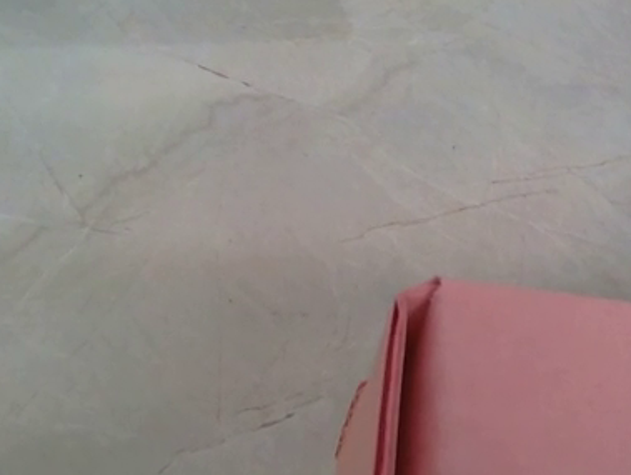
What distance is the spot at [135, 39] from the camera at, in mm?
approximately 214 millimetres
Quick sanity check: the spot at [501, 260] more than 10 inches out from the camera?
no
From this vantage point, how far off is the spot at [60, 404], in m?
approximately 0.142 metres
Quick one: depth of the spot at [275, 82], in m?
approximately 0.212 metres
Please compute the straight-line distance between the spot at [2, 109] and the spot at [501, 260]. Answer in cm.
approximately 14.6 centimetres
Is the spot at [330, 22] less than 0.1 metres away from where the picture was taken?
no
